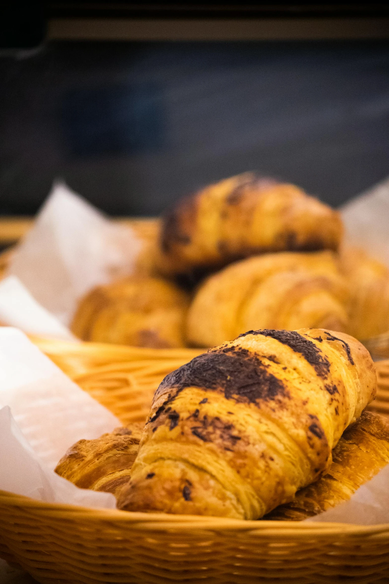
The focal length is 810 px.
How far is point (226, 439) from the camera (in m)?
0.353
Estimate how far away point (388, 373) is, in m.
0.451
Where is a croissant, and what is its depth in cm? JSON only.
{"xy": [249, 423], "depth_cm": 35.6}
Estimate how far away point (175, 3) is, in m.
0.447
